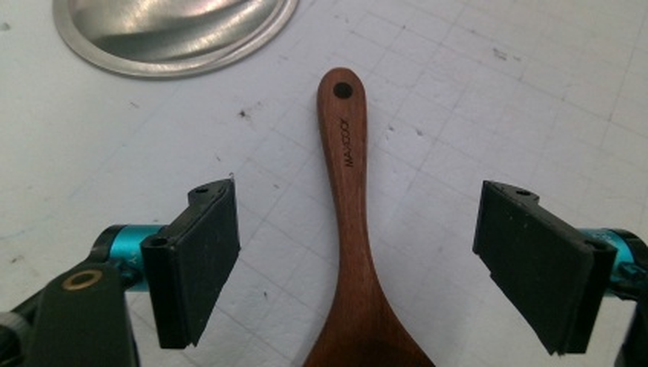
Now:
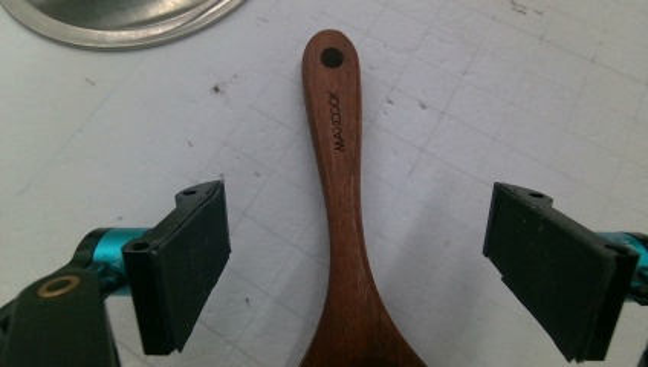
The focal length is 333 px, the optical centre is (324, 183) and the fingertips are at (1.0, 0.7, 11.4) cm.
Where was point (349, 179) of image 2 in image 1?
[356, 190]
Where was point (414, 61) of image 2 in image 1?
[412, 96]
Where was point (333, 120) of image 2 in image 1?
[344, 141]
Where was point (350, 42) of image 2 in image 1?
[358, 78]
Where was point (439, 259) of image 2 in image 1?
[433, 262]
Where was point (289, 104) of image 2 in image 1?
[305, 128]
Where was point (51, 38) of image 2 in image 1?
[103, 69]
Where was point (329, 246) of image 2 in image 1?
[338, 248]
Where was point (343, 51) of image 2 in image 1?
[352, 85]
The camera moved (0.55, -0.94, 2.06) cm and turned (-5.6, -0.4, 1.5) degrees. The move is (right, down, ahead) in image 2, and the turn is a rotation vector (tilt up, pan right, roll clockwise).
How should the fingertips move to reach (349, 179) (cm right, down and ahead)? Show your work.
In image 1: (356, 190)
Lens distortion: small
With the camera's turn undone = (356, 190) rotated by (5.6, 0.4, -1.5) degrees = (358, 157)
Shift in y = 157 − 179 = -22 px
Pixels from centre = 157 − 183 = -26 px
Depth = (focal length × move down − pixels from centre × move ahead) ÷ shift = (333 × (-0.94) − (-26) × 2.06) ÷ (-22) = (-313.02 − (-53.56)) ÷ (-22) = -259.46 ÷ (-22) = 11.8 cm
Right of the camera = (x − centre x) × depth ÷ focal length = (349 − 324) × 11.8 ÷ 333 = 0.9 cm
Down from the camera = (y − centre y) × depth ÷ focal length = (179 − 183) × 11.8 ÷ 333 = -0.1 cm
Offset = (right, down, depth) − fingertips = (0.9, -0.1, 11.8) − (1.0, 0.7, 11.4) = (-0.1, -0.8, 0.4) cm
Between the fingers? maybe
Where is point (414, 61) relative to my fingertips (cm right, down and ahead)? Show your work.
In image 1: (412, 96)
Lens distortion: small
With the camera's turn undone = (412, 96) rotated by (5.6, 0.4, -1.5) degrees = (414, 58)
Shift in y = 58 − 61 = -3 px, too small to triangulate
Depth ≈ 14.9 cm
Right of the camera = (x − centre x) × depth ÷ focal length = (414 − 324) × 14.9 ÷ 333 = 4.0 cm
Down from the camera = (y − centre y) × depth ÷ focal length = (61 − 183) × 14.9 ÷ 333 = -5.5 cm
Offset = (right, down, depth) − fingertips = (4.0, -5.5, 14.9) − (1.0, 0.7, 11.4) = (3.0, -6.2, 3.5) cm
Between the fingers? no
